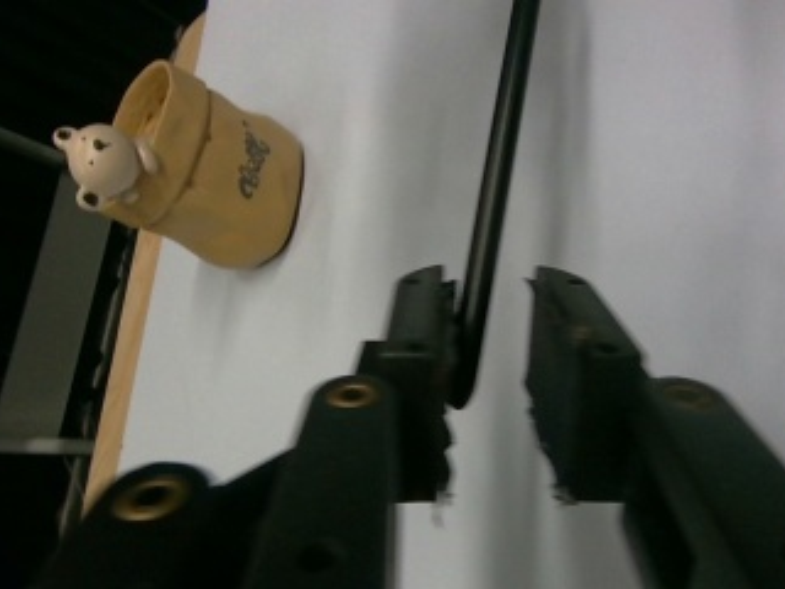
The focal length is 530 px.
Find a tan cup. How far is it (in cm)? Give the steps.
Location: (217, 202)
Edge pixels: (174, 240), (233, 105)
Apparent size = √((233 − 174)² + (240 − 105)²) = 147 px
Actual size ≈ 7.2 cm
Depth = focal length × actual size ÷ apparent size = 530 × 7.2 ÷ 147 = 26.0 cm
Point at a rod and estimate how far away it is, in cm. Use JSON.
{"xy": [472, 310], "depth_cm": 11.2}
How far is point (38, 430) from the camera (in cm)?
133.5
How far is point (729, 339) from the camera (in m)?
0.14
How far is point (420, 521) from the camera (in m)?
0.19
